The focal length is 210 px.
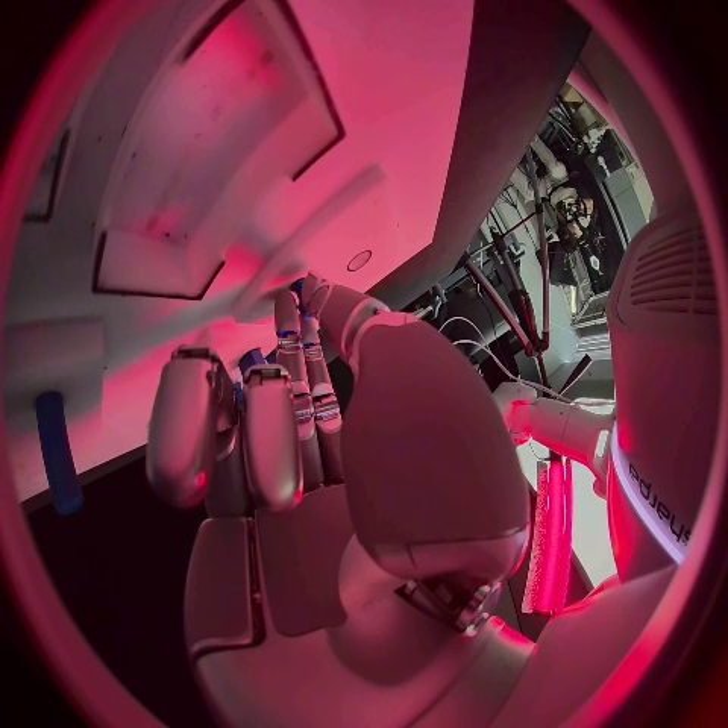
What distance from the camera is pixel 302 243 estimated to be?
0.10 m

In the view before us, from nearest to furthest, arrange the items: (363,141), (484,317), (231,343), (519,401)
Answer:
1. (363,141)
2. (231,343)
3. (519,401)
4. (484,317)

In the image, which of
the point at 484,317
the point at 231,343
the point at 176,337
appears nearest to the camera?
the point at 176,337

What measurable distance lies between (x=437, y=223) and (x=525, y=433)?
0.43 metres

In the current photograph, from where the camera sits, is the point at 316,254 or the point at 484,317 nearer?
the point at 316,254

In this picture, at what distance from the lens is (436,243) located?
0.788 feet

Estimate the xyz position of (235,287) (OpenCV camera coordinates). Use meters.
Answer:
(-0.066, -0.033, 0.095)

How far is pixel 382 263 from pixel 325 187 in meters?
0.12

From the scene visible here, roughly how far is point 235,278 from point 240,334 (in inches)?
2.19

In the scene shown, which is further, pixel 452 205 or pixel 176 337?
pixel 452 205

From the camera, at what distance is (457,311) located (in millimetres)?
1402

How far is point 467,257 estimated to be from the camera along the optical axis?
52.9 cm

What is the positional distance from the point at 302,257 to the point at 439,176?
10.0 centimetres

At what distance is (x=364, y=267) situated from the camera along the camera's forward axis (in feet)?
0.55

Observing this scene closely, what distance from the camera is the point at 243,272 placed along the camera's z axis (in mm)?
89

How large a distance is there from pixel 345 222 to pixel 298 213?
3.1cm

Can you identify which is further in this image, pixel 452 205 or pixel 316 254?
pixel 452 205

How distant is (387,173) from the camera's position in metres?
0.08

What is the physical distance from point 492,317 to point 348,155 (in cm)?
153.1

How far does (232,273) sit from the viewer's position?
85 millimetres

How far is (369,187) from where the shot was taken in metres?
0.09

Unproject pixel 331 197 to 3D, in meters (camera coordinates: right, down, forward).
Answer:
(-0.012, -0.060, 0.080)

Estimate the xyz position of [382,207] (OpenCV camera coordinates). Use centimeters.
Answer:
(1.4, -7.4, 10.7)
